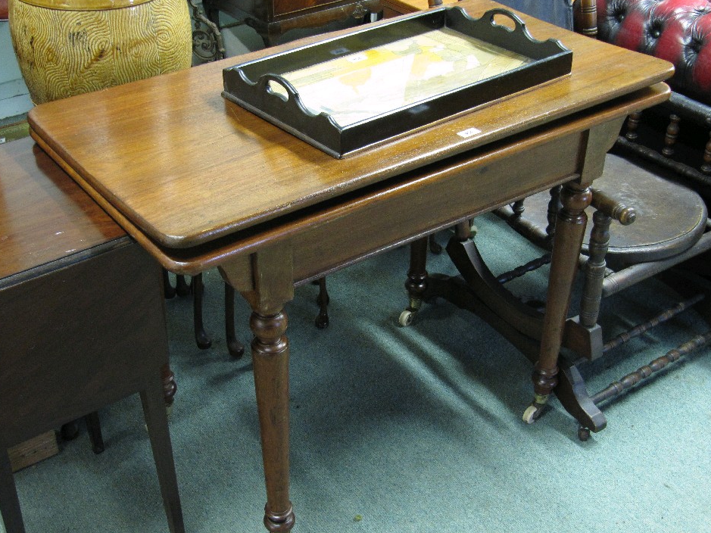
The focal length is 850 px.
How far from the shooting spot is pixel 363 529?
1829mm

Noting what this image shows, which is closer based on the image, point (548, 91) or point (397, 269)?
point (548, 91)

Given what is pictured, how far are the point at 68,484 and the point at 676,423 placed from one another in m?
1.47

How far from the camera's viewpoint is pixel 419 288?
7.86 feet

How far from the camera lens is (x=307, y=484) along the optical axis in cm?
193

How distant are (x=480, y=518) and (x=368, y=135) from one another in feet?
3.10

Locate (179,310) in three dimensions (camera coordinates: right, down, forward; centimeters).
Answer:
(-51, 13, 246)

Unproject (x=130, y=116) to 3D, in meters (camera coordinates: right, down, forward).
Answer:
(-0.40, -0.27, 1.51)

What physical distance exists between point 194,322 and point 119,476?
55 centimetres

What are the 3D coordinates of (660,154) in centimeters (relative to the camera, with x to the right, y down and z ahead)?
(81, -30, 224)

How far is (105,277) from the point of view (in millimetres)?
1331

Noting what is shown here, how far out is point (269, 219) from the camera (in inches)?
48.8

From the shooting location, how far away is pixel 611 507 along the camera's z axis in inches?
74.6

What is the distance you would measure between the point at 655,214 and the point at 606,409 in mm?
508

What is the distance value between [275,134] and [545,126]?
502mm

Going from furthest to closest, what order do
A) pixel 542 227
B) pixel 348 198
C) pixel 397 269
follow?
1. pixel 397 269
2. pixel 542 227
3. pixel 348 198

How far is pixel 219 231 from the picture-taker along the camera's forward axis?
118 centimetres

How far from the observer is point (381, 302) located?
8.24ft

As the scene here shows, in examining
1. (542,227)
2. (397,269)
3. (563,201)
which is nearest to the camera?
(563,201)

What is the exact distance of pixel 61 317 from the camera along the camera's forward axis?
4.32 feet

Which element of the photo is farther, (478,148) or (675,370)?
(675,370)

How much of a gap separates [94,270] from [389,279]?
4.58 ft

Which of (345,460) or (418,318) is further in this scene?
(418,318)
